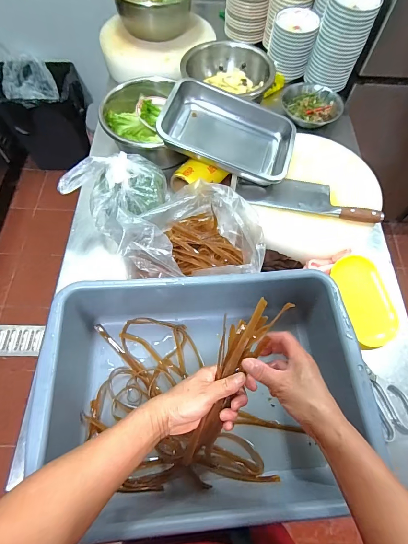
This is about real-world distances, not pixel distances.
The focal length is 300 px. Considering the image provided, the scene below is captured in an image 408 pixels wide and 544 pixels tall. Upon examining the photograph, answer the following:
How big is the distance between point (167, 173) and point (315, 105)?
47.3cm

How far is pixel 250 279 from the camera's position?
0.534 m

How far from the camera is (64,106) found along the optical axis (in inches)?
52.32

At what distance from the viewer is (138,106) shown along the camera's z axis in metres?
0.783

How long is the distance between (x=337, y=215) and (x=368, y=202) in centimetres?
10.2

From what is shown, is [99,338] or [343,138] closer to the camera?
[99,338]

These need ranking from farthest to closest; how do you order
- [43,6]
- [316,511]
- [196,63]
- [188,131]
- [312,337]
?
[43,6] > [196,63] > [188,131] > [312,337] > [316,511]

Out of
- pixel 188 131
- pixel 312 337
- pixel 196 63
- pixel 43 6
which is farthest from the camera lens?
pixel 43 6

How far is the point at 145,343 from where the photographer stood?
1.985 ft

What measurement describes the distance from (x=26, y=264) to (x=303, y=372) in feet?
5.010

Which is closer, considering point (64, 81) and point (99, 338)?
point (99, 338)

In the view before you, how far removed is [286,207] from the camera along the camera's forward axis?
67.2 cm

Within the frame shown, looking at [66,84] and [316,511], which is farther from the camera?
[66,84]

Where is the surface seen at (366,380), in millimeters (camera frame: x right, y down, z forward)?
(252, 169, 449)

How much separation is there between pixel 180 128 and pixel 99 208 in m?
0.272

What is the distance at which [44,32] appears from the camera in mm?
1335

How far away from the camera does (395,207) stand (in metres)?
1.658

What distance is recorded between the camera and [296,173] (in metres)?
0.762

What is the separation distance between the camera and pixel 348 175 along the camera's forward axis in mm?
738

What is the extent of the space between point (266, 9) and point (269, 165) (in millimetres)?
551

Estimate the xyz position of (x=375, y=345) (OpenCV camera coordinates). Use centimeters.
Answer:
(36.6, 15.8, 61.9)

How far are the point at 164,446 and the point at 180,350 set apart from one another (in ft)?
0.562

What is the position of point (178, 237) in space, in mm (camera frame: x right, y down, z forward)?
(-56, -76, 663)
